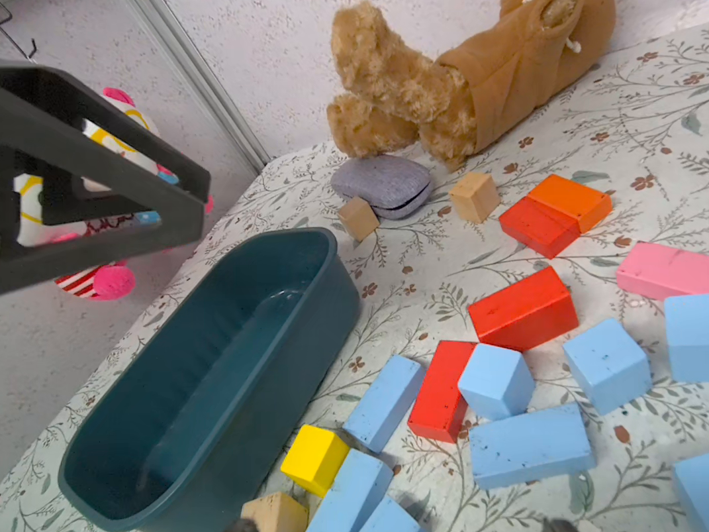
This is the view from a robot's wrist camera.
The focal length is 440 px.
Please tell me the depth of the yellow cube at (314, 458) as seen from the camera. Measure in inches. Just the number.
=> 10.7
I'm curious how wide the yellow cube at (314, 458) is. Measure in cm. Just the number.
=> 3.3
